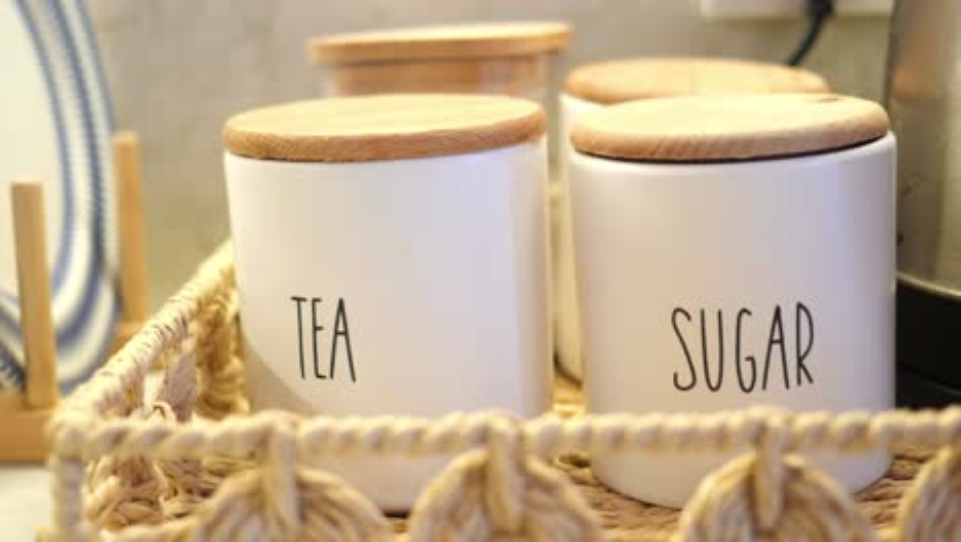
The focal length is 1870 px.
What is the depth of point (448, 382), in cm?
58.7
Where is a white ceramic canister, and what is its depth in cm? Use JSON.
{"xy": [393, 263], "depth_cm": 57.7}
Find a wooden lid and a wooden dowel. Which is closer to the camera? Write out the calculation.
Wooden lid: at (380, 128), depth ≈ 58.3 cm
Wooden dowel: at (35, 294), depth ≈ 70.8 cm
Comparison: 58.3 < 70.8
Answer: wooden lid
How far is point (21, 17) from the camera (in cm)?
76.8
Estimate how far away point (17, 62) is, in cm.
76.4
